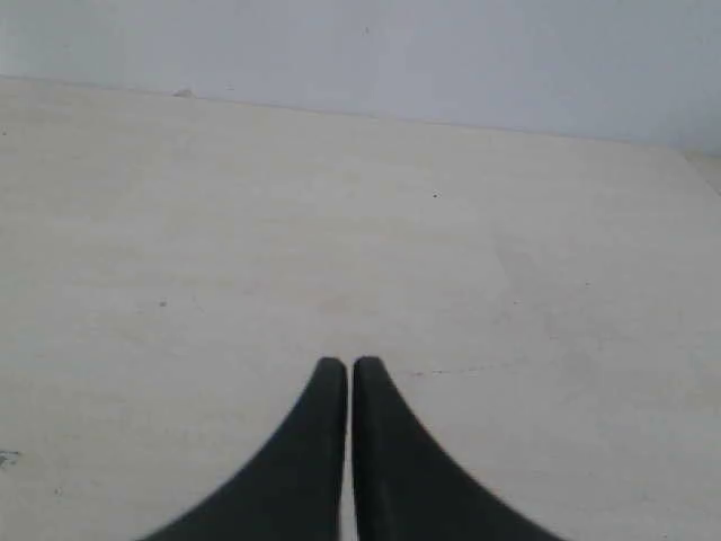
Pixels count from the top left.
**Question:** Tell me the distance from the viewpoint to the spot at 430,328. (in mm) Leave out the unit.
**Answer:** 384

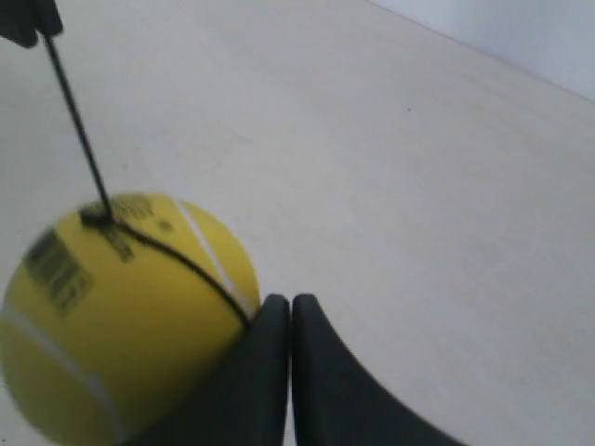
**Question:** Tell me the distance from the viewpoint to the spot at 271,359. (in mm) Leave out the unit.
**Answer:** 84

